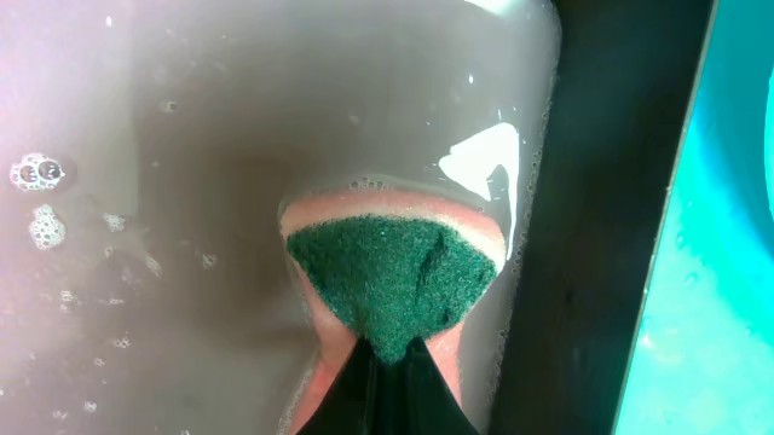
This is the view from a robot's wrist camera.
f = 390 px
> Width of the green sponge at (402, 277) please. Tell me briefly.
I'd put it at 3.8 cm.
